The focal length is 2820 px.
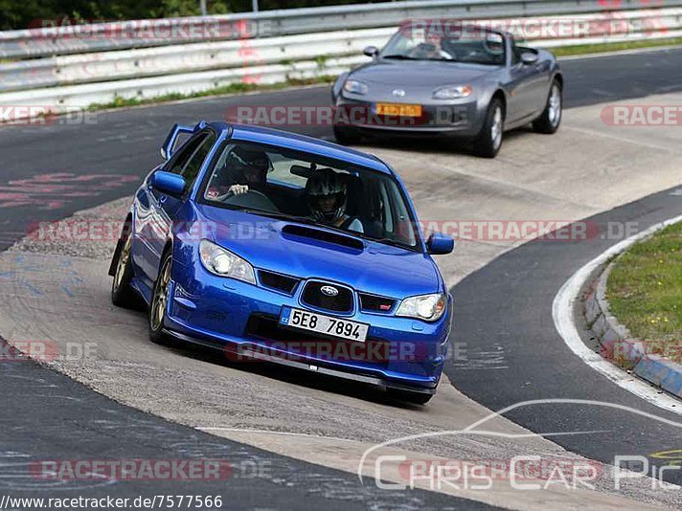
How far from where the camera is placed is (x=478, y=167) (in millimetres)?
36902

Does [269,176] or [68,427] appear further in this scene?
[269,176]

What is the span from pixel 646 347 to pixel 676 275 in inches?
193

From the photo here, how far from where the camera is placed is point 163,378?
1530 centimetres

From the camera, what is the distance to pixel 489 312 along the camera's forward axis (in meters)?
25.4

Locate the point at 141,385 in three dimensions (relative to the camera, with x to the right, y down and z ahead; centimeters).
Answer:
(-105, 68, 1479)

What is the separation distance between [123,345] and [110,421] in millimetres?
4069

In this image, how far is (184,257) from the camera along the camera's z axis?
17.2 meters

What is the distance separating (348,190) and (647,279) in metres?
7.57

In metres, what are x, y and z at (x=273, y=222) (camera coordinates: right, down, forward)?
(-0.44, -0.21, 18.17)

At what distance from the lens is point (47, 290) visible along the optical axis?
21021 millimetres

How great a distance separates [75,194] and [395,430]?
1602 cm

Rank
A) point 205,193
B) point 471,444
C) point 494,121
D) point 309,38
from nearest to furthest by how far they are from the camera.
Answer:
point 471,444
point 205,193
point 494,121
point 309,38

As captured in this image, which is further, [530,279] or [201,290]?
[530,279]

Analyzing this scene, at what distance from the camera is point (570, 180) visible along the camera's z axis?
37.3 metres

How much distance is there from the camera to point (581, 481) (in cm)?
1399

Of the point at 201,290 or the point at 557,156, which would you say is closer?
the point at 201,290

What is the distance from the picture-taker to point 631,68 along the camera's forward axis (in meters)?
56.0

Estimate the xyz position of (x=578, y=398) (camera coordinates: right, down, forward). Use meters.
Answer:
(1.62, 0.98, 19.28)

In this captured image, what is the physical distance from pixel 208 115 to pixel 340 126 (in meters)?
5.03

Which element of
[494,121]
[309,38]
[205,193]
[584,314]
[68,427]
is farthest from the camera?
[309,38]

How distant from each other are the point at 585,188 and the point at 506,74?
2.22 m

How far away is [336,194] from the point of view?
19297 millimetres
